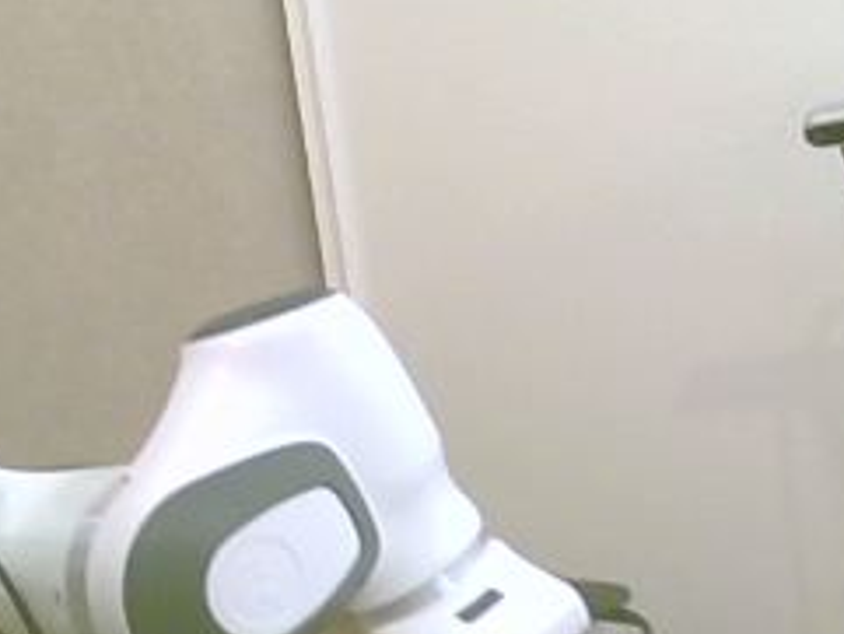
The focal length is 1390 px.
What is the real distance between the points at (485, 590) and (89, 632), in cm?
16.3
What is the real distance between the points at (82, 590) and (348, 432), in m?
0.122
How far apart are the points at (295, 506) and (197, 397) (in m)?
0.061
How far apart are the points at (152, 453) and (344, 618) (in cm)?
11.5
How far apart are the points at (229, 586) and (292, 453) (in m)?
0.059
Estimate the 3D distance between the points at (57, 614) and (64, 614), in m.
0.007
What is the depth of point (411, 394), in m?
0.588
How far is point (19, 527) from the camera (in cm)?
58.4
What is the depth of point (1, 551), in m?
0.584
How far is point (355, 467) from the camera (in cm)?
56.4
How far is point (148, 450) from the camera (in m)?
0.543
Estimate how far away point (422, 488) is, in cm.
58.6
